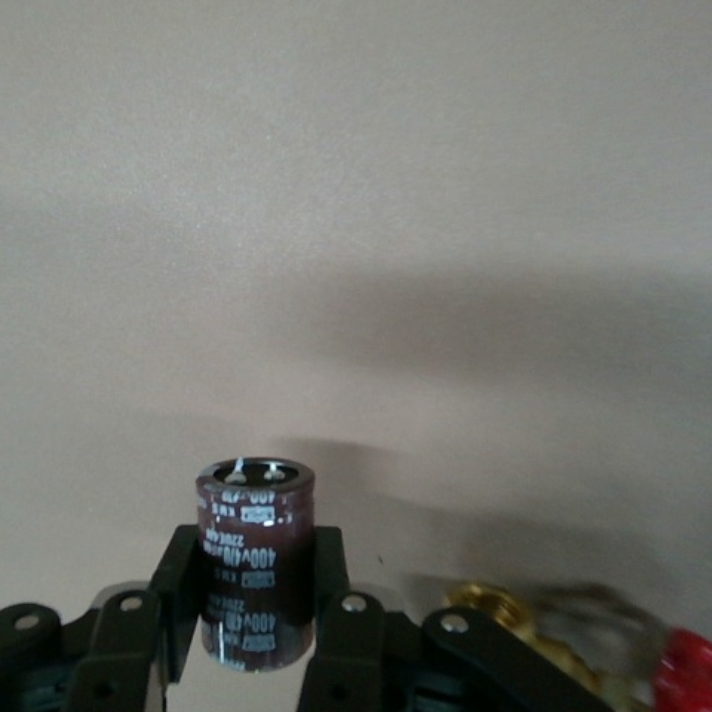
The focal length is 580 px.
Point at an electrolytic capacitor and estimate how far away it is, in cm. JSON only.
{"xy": [255, 551], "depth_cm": 13.3}
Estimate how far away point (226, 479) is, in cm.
14.9
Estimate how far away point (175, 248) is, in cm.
19.0
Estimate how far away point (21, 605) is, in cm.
11.3
